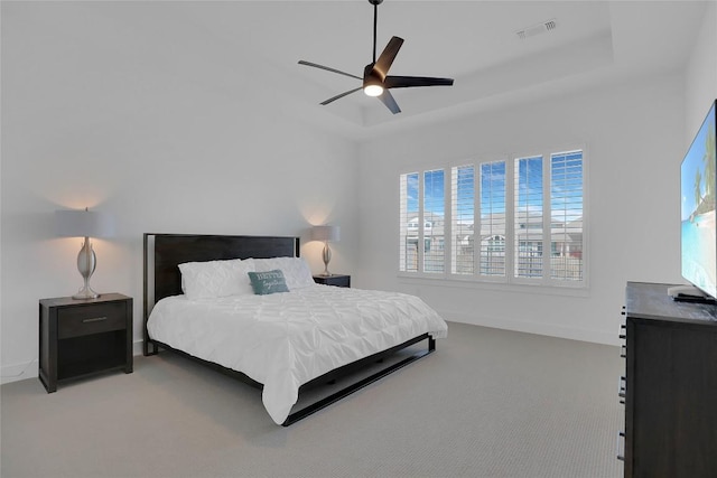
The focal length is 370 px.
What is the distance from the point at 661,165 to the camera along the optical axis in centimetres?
395

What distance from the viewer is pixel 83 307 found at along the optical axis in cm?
304

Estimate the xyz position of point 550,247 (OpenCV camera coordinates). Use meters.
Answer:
(2.40, 0.11, 4.64)

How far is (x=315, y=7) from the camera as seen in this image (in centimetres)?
335

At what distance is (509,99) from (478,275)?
7.72ft

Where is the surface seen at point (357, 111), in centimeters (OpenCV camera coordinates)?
(-1, -196, 571)

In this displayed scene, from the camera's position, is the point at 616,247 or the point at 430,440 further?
the point at 616,247

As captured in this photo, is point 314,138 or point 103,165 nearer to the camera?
point 103,165

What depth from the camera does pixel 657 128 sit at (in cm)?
397

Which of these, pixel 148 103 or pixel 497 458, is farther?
pixel 148 103

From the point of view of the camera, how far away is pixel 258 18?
11.6 feet

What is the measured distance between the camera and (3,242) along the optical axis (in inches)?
119

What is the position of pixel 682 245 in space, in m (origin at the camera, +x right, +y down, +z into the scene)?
(2.15, 0.04, 2.46)

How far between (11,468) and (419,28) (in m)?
4.42

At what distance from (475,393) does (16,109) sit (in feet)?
14.3

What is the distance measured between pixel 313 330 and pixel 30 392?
2261 mm

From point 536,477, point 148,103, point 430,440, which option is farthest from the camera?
point 148,103

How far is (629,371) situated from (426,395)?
163 cm

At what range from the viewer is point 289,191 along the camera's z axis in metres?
5.43

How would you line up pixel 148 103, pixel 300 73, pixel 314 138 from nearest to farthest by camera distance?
pixel 148 103 < pixel 300 73 < pixel 314 138

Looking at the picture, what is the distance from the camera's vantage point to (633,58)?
11.7ft

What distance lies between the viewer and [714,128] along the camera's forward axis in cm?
144

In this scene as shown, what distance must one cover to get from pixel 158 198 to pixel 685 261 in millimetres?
4559
